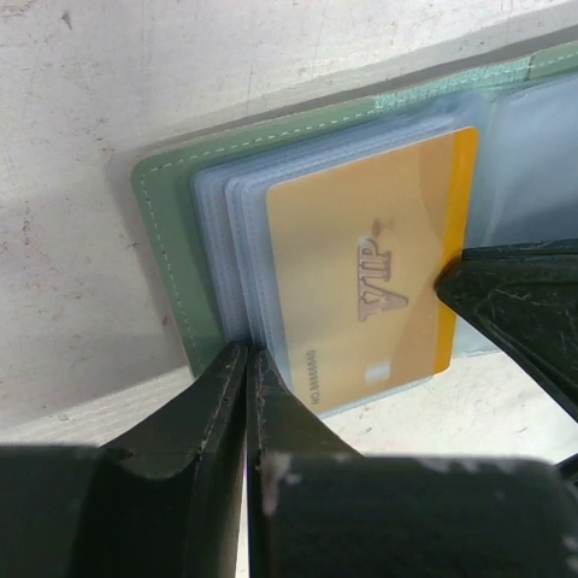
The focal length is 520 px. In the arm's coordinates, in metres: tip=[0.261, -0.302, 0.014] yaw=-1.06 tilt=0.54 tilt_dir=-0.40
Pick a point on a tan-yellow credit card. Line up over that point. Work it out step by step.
Tan-yellow credit card: at (367, 217)
Where the gripper would land: (236, 339)
Error right in the image ~ 0.029 m
Error up in the image ~ 0.041 m
Image right, in the arm's axes = (cos(yaw), sin(yaw)) = (cos(-1.06), sin(-1.06)) = (0.489, -0.872)
Image up, in the arm's axes = (-sin(yaw), cos(yaw)) = (0.872, 0.489)
Move = error right * image right + error up * image up = 0.029 * (0.489, -0.872) + 0.041 * (0.872, 0.489) = (0.050, -0.005) m
Target = tip + move = (0.261, -0.302) + (0.050, -0.005) = (0.311, -0.307) m
Length of the move = sqrt(0.050**2 + (-0.005)**2) = 0.050 m
Already lined up (within 0.02 m)? 0.050 >= 0.02, so no
